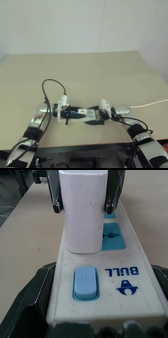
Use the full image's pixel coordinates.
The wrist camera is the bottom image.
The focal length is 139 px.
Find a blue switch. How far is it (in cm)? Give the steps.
Pixel: (84, 283)
Edge pixels: (85, 266), (85, 299)
Span in the image = 299 - 266 = 33 px
Real span ~ 1.7 cm
Distance = focal length * real span / span in the image = 139 * 1.7 / 33 = 7.2 cm
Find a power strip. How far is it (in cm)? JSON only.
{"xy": [114, 285], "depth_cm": 7.1}
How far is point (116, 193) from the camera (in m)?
0.072
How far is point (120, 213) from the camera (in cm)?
12.9
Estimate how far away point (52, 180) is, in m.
0.078
